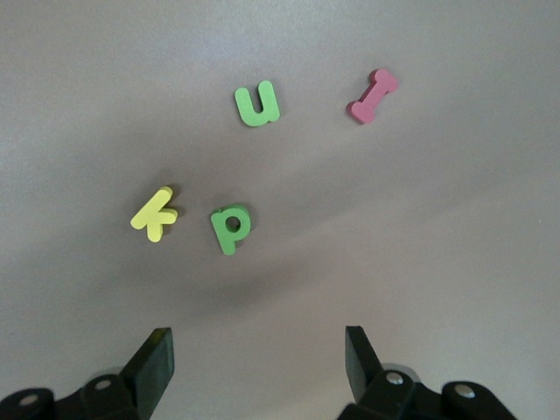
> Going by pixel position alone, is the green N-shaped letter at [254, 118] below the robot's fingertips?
No.
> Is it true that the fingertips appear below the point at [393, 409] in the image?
No.
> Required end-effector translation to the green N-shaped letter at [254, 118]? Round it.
Left by 1cm, up by 11cm, forward by 5cm.
